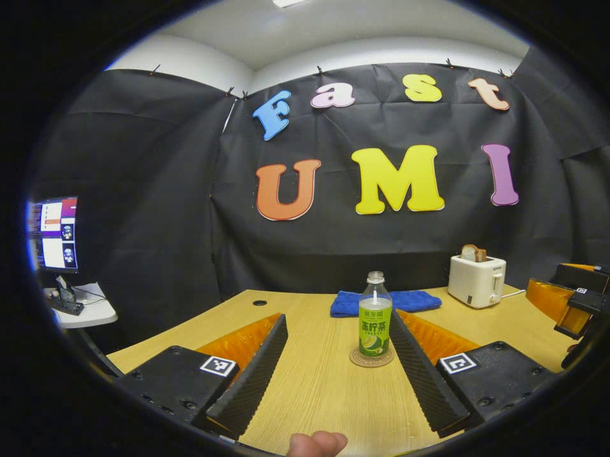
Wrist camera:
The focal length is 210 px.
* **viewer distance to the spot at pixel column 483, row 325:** 239 mm
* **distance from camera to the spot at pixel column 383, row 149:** 571 mm
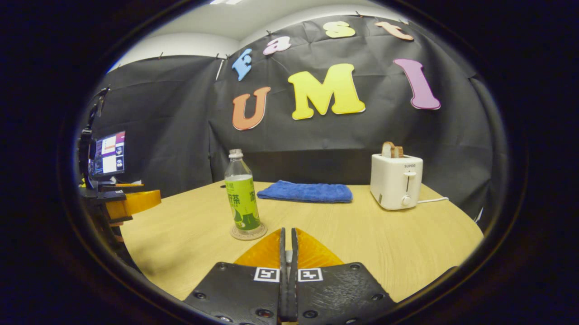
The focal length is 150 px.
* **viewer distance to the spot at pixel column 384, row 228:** 280 mm
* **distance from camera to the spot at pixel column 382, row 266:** 164 mm
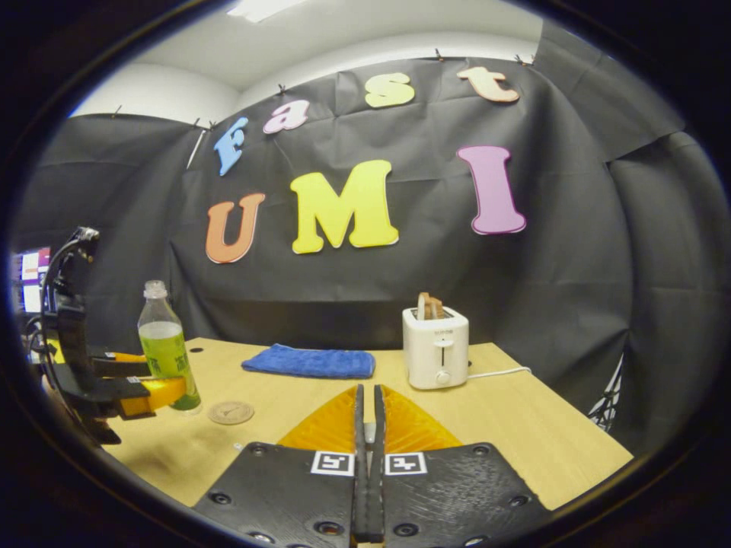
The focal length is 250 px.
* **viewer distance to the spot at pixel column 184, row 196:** 1113 mm
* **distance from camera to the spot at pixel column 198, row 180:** 1101 mm
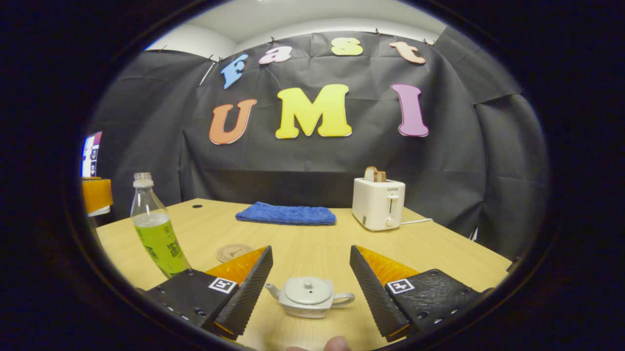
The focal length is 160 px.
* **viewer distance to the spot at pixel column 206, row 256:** 273 mm
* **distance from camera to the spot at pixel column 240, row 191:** 839 mm
